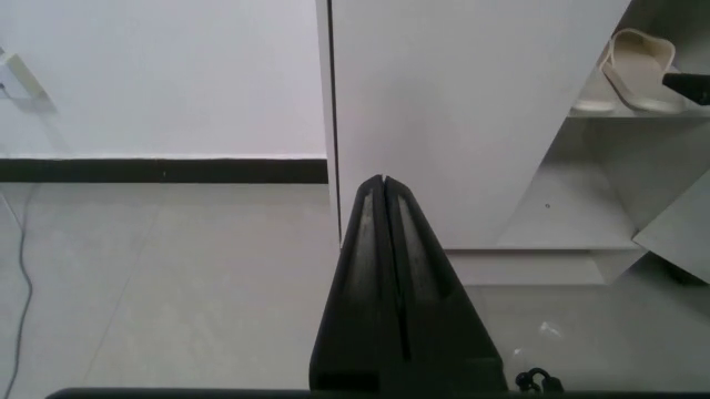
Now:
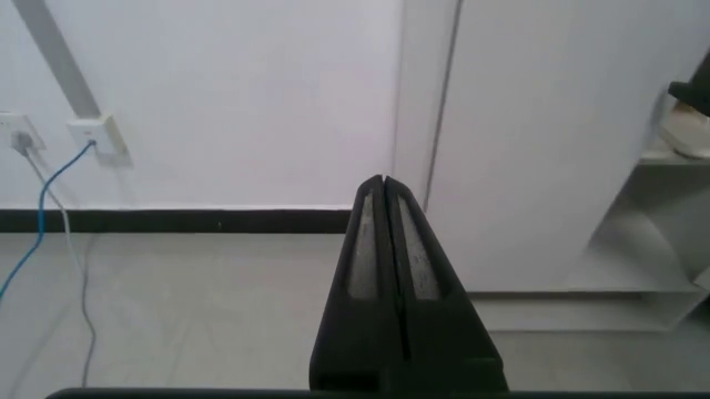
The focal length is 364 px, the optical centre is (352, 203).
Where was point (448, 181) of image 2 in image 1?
[353, 131]
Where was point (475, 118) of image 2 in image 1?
[368, 58]
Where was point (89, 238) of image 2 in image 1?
[28, 189]
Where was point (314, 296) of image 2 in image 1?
[255, 248]
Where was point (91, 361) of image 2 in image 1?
[27, 312]
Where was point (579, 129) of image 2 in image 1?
[492, 72]
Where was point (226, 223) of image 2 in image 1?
[167, 173]
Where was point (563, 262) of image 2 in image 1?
[495, 218]
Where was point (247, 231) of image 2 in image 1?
[191, 181]
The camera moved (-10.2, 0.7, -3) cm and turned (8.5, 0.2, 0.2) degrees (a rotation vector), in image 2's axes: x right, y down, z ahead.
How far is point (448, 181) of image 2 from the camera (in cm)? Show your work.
Match in image 1: (353, 131)
Lens distortion: small
Corrected for the turn = (353, 131) rotated by (-8.5, -0.2, -0.2) degrees = (352, 186)
Disparity in x = 352 - 448 = -96 px
Pixels from centre = 352 - 352 = 0 px
Depth = (focal length · move right - pixels from centre · move ahead) / disparity = (364 · (-10.2) - 0 · (-3)) / (-96) = (-3712.8 - 0) / (-96) = -3712.8 / (-96) = 38.7 cm
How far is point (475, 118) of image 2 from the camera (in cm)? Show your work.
Match in image 1: (368, 58)
Lens distortion: small
Corrected for the turn = (368, 58) rotated by (-8.5, -0.2, -0.2) degrees = (366, 117)
Disparity in x = 366 - 475 = -109 px
Pixels from centre = 366 - 352 = 14 px
Depth = (focal length · move right - pixels from centre · move ahead) / disparity = (364 · (-10.2) - 14 · (-3)) / (-109) = (-3712.8 - (-42)) / (-109) = -3670.8 / (-109) = 33.7 cm
